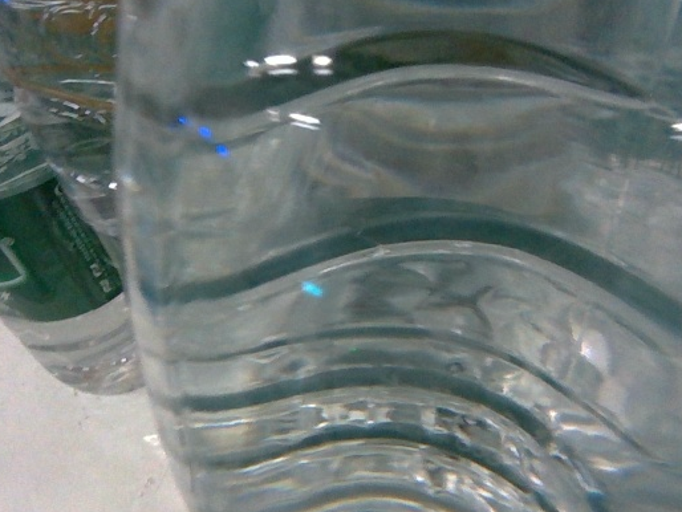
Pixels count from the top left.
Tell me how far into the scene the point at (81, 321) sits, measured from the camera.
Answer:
Approximately 18.7 cm.
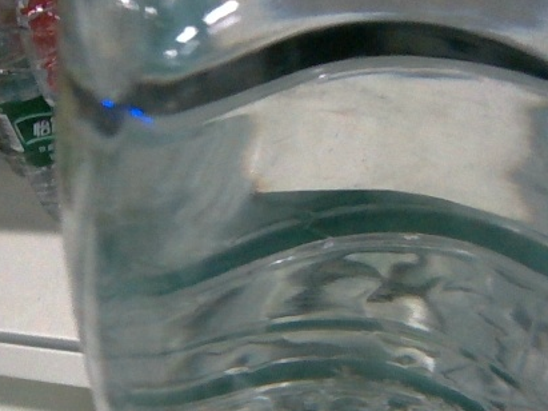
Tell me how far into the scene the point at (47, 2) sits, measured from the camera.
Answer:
Approximately 34.9 cm.
